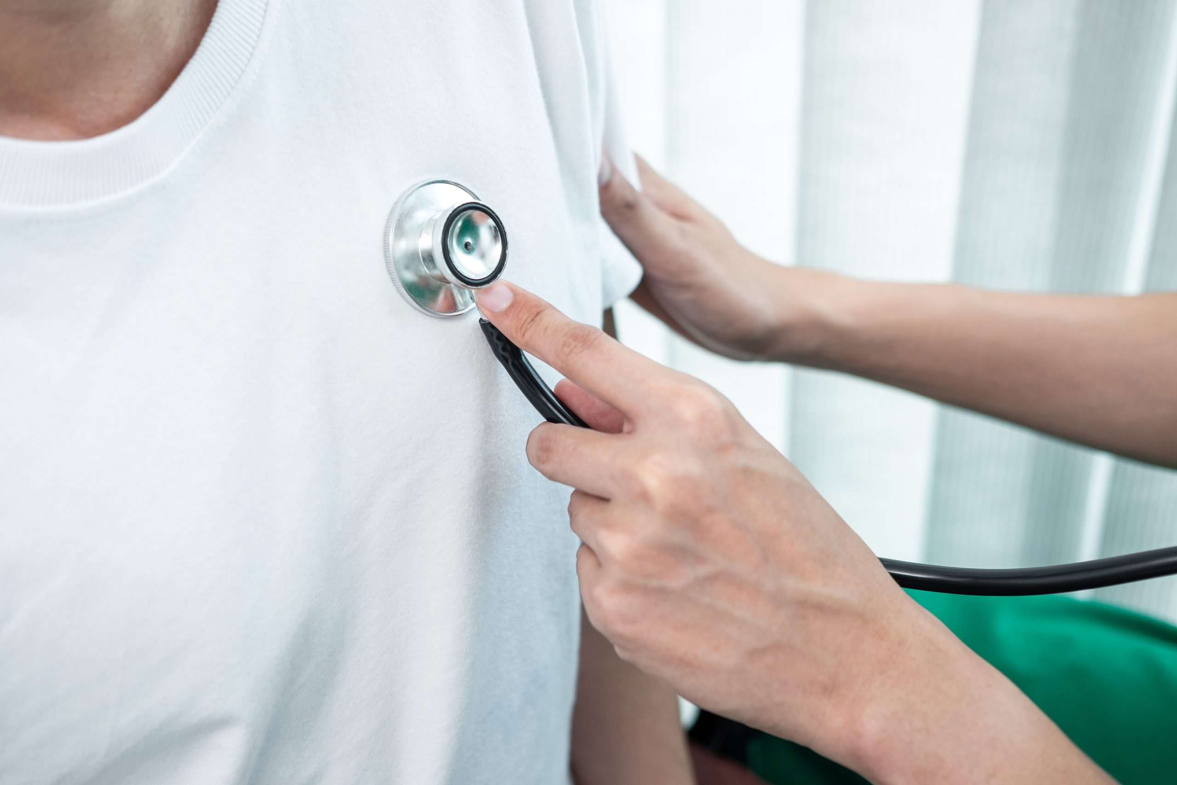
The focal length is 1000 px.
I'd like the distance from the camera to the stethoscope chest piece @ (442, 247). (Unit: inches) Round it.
13 in
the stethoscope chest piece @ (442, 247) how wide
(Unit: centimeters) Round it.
4 cm
